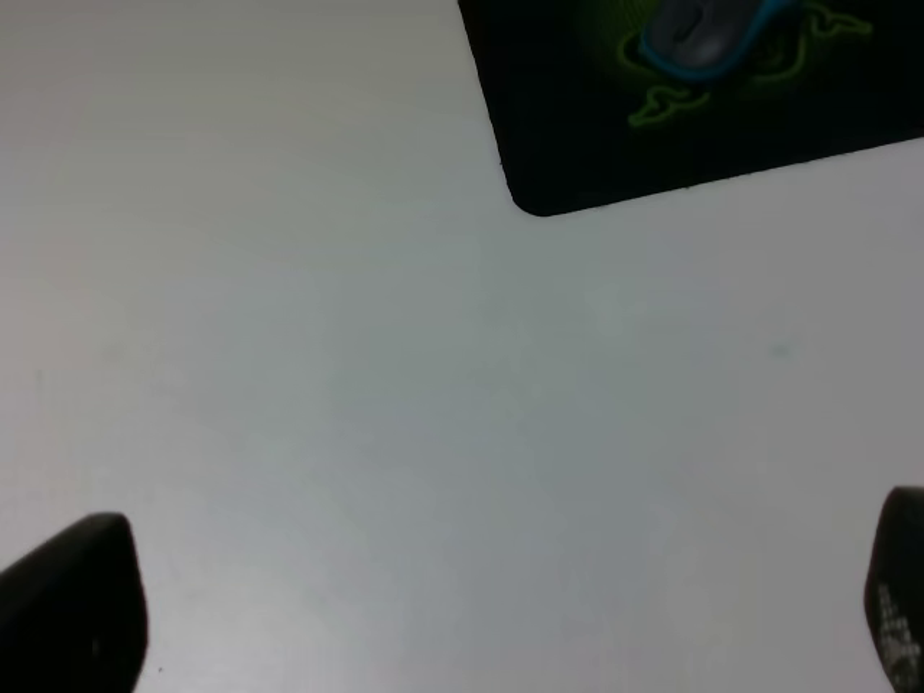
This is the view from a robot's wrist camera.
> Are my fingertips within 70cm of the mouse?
yes
